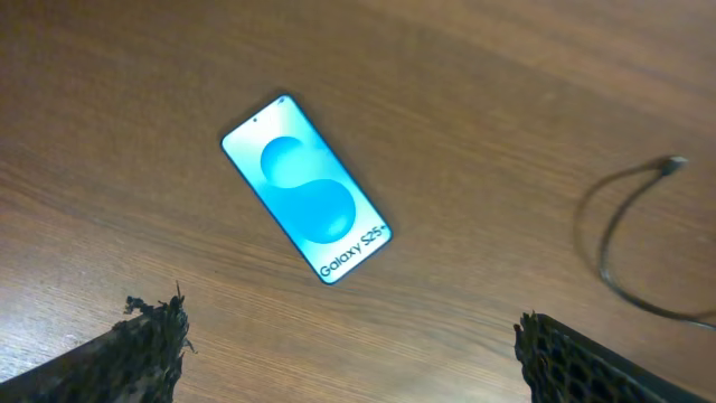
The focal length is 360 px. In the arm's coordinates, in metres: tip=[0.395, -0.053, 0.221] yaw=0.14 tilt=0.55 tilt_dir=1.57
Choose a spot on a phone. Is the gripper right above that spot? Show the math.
Phone: at (314, 199)
Going straight down, the gripper lands at: (334, 263)
Gap right in the image ~ -0.017 m
Gap up in the image ~ 0.055 m
Image right, in the arm's axes = (cos(yaw), sin(yaw)) = (cos(0.14), sin(0.14)) = (0.990, 0.140)
Image up, in the arm's axes = (-sin(yaw), cos(yaw)) = (-0.140, 0.990)
Move = gap right * image right + gap up * image up = -0.017 * (0.990, 0.140) + 0.055 * (-0.140, 0.990) = (-0.025, 0.052) m
Goal = tip + move = (0.395, -0.053) + (-0.025, 0.052) = (0.370, -0.001) m
Length of the move = sqrt((-0.025)**2 + 0.052**2) = 0.058 m
Lined up (within 0.02 m)? 0.058 >= 0.02, so no
